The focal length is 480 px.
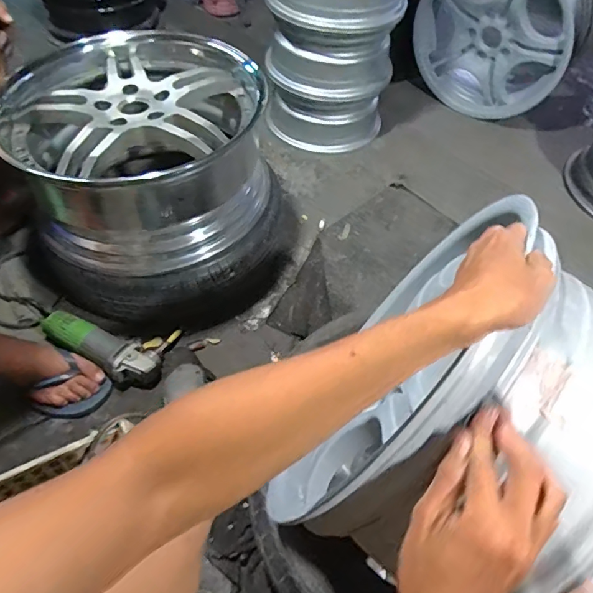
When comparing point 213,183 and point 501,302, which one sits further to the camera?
point 213,183

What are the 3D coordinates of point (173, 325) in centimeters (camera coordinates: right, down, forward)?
(-27.2, 6.2, 107.7)

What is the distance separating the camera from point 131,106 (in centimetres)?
90.0

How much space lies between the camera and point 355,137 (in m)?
1.360

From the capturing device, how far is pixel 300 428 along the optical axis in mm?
324

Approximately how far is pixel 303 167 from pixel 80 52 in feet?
2.022

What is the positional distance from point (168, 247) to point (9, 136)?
1.218 feet

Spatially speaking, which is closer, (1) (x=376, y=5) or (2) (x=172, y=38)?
(2) (x=172, y=38)

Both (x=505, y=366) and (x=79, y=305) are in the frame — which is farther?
(x=79, y=305)

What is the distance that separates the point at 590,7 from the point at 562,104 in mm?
294

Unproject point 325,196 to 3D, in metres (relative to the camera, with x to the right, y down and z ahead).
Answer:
(0.078, -0.271, 1.285)

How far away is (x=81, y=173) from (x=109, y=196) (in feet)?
0.196

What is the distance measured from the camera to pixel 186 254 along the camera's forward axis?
35.82 inches

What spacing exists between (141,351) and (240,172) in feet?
1.292

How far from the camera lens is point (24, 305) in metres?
1.028

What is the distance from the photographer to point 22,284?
3.478ft

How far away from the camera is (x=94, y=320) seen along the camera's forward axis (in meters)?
1.050

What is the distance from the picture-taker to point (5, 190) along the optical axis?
3.585 ft

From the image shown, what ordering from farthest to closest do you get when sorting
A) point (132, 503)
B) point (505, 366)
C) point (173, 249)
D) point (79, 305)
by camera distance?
point (79, 305) → point (173, 249) → point (505, 366) → point (132, 503)

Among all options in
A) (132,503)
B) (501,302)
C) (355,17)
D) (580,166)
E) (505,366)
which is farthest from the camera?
(580,166)

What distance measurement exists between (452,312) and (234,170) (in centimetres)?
67.1

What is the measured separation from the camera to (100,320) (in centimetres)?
105.5

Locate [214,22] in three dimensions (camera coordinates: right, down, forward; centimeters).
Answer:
(-34.5, -116.2, 196.9)
